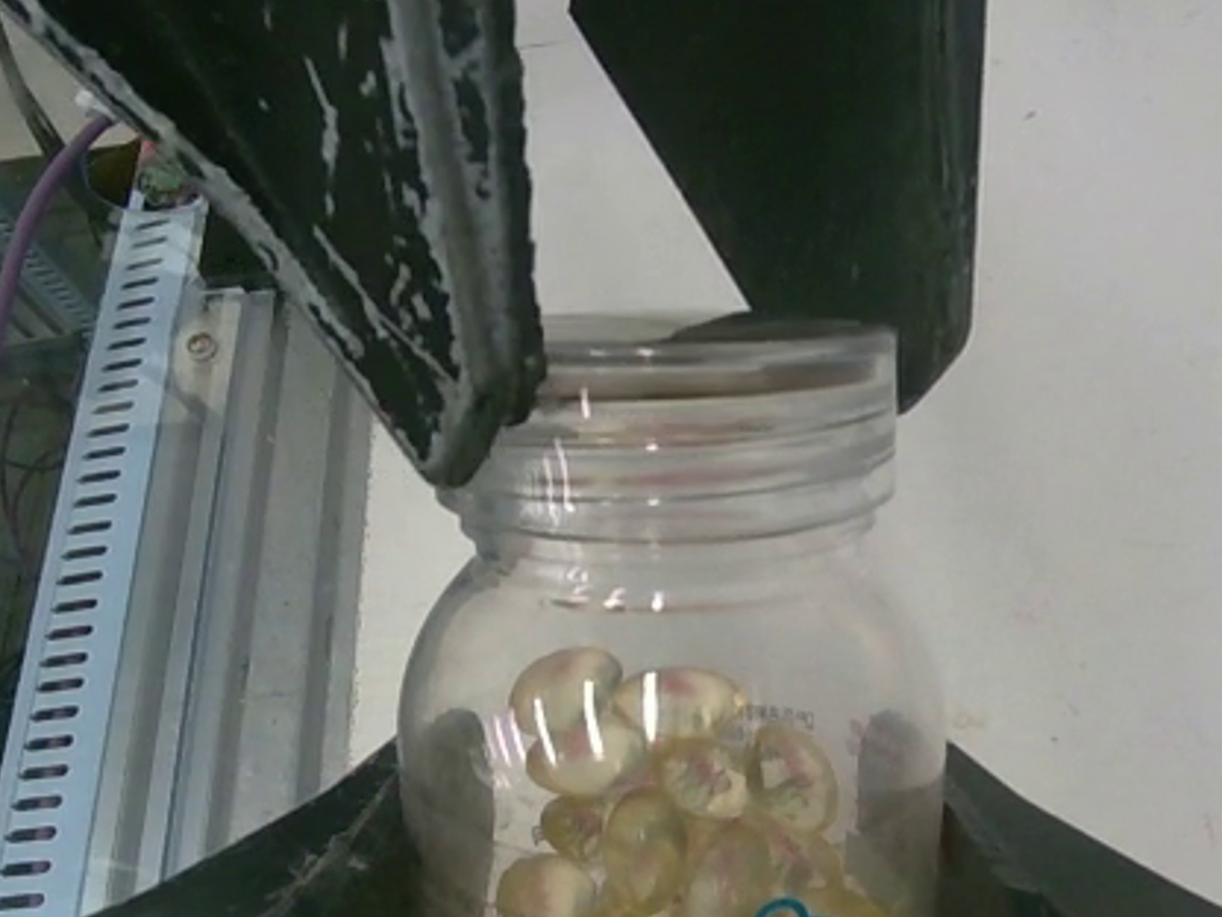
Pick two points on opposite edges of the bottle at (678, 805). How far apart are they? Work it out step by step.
Physical size ≈ 4.8 cm
Endpoints: (406, 805), (941, 805)
Size in pixels = 941 − 406 = 535 px
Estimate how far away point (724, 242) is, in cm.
12.1
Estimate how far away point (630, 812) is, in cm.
8.7
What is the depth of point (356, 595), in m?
0.406
